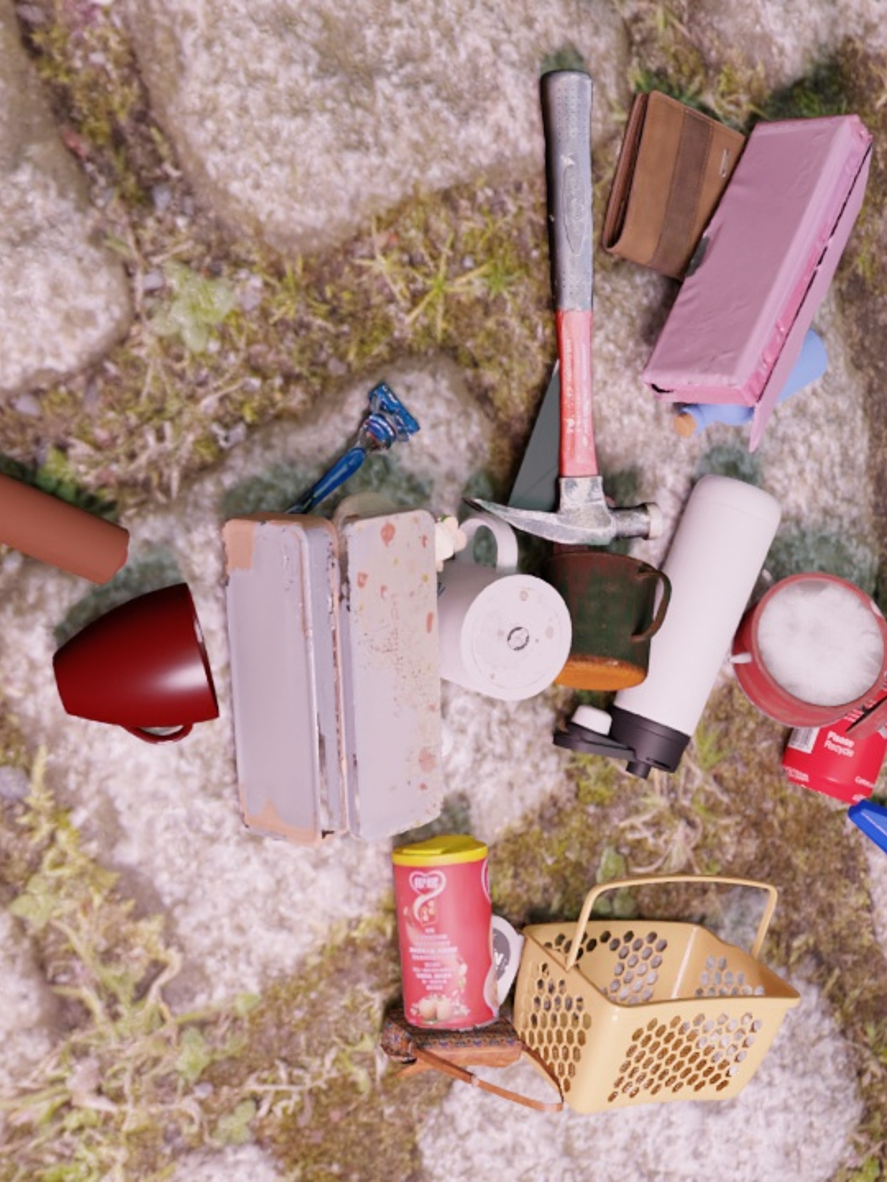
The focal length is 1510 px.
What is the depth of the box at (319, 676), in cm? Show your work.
Opposite edges: (347, 507), (362, 838)
Real span parallel to the image plane ≈ 21.5 cm
Span in pixels = √((362 − 347)² + (838 − 507)²) = 331 px
Depth = focal length × real span ÷ span in pixels = 1510 × 21.5 ÷ 331 = 98.1 cm
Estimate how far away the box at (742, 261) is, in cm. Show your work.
Opposite edges: (825, 117), (704, 406)
Real span parallel to the image plane ≈ 22.8 cm
Span in pixels = √((825 − 704)² + (406 − 117)²) = 313 px
Depth = focal length × real span ÷ span in pixels = 1510 × 22.8 ÷ 313 = 110.0 cm
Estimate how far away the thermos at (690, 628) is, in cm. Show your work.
Opposite edges: (764, 489), (613, 758)
Real span parallel to the image plane ≈ 22.9 cm
Span in pixels = √((764 − 613)² + (758 − 489)²) = 308 px
Depth = focal length × real span ÷ span in pixels = 1510 × 22.9 ÷ 308 = 112.3 cm
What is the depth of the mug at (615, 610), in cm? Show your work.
Opposite edges: (604, 549), (604, 691)
Real span parallel to the image plane ≈ 9.9 cm
Span in pixels = 691 − 549 = 142 px
Depth = focal length × real span ÷ span in pixels = 1510 × 9.9 ÷ 142 = 105.3 cm
